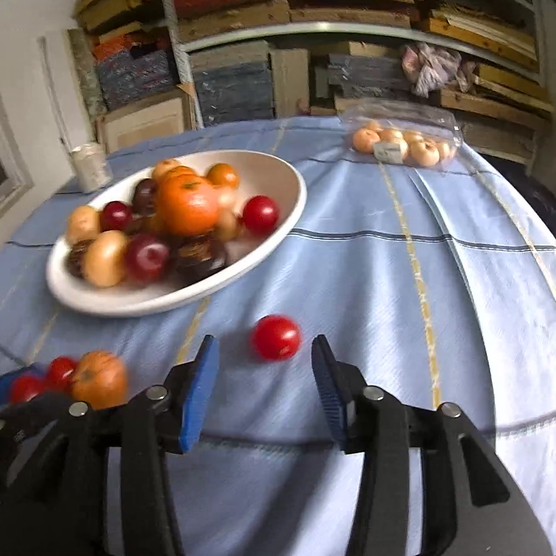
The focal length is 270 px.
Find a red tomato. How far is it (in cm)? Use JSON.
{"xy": [276, 338], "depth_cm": 13.9}
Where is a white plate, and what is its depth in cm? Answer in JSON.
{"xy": [267, 175], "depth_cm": 26.9}
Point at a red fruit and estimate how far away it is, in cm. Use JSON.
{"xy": [116, 214], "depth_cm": 23.2}
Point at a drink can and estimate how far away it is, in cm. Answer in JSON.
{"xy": [90, 163], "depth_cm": 36.5}
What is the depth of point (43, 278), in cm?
24.4
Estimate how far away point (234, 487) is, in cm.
10.1
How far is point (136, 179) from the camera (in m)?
0.306
